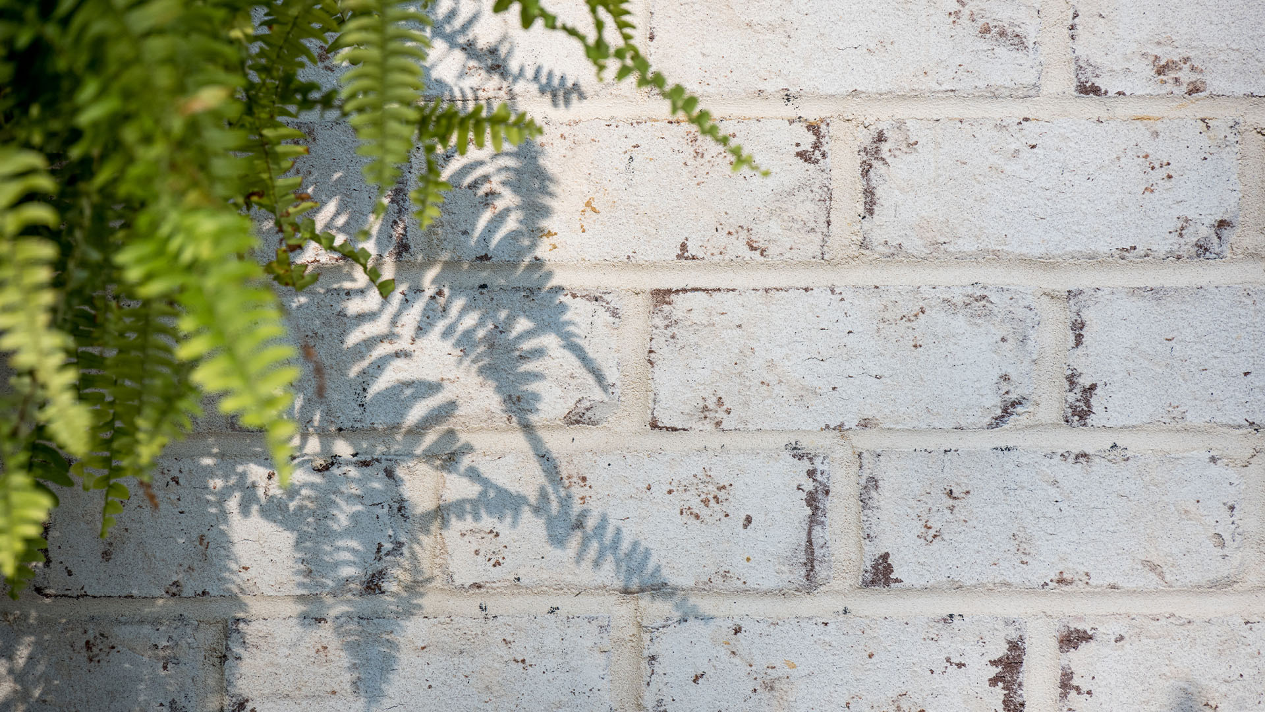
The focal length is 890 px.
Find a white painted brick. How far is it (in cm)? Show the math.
Position in the image: (643, 195)
Opposite edges: (445, 207), (829, 184)
Size in the image = √((829 − 445)² + (207 − 184)²) = 385 px
Physical size ≈ 19.5 cm
Depth = focal length × physical size ÷ size in the image = 890 × 19.5 ÷ 385 = 45.1 cm
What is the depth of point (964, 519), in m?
0.457
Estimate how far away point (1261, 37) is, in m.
0.440
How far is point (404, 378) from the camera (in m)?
0.457
